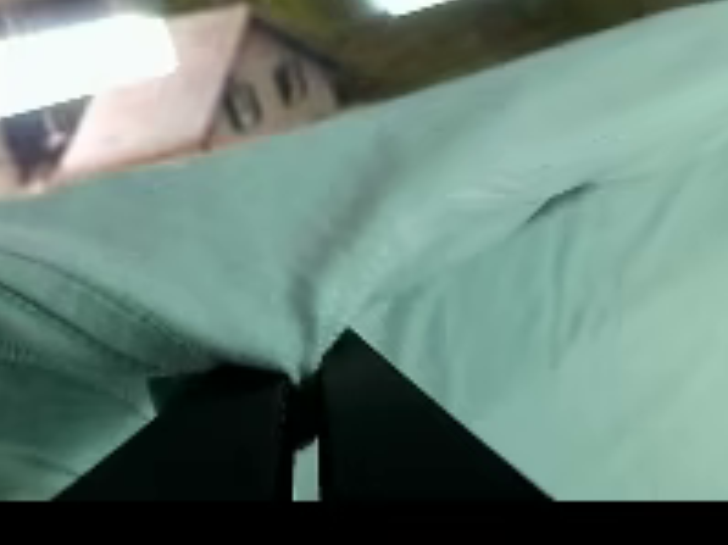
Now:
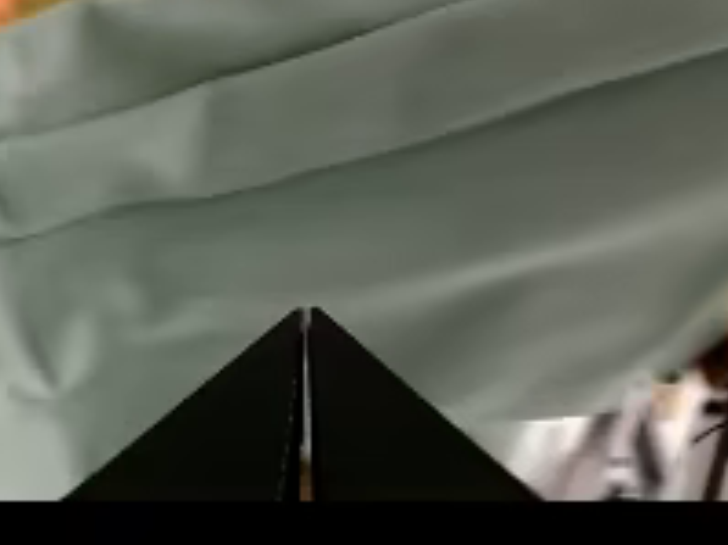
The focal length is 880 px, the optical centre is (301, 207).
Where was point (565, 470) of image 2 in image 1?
out of view
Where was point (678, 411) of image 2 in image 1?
out of view
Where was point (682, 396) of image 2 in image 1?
out of view
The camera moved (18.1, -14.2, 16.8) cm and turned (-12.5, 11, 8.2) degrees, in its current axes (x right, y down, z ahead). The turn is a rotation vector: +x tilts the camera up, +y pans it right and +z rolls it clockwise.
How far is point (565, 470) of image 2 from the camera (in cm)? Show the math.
Match in image 1: out of view, so can't triangulate
Depth ≈ 67.0 cm
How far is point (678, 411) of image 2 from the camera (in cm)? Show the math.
Match in image 1: out of view, so can't triangulate
Depth ≈ 78.9 cm
